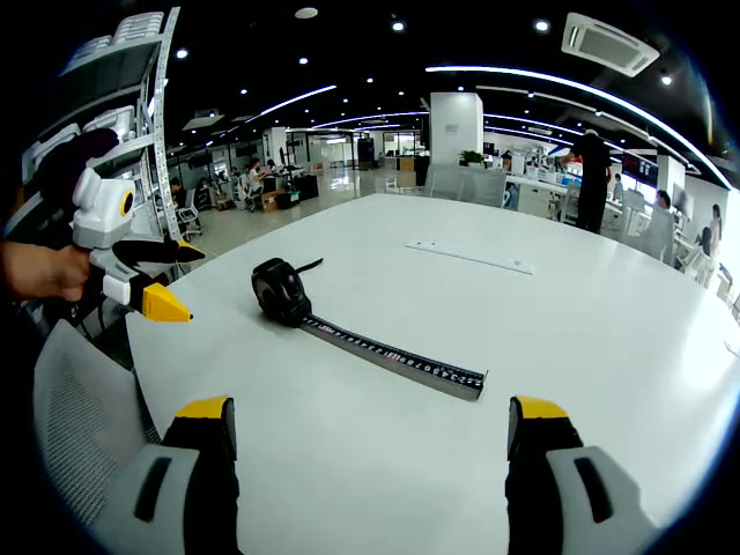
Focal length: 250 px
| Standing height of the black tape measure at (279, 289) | 8.0 cm. |
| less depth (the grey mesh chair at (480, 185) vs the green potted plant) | The grey mesh chair. |
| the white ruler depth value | 46.8 cm. |
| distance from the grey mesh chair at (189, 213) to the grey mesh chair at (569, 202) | 585.2 cm. |
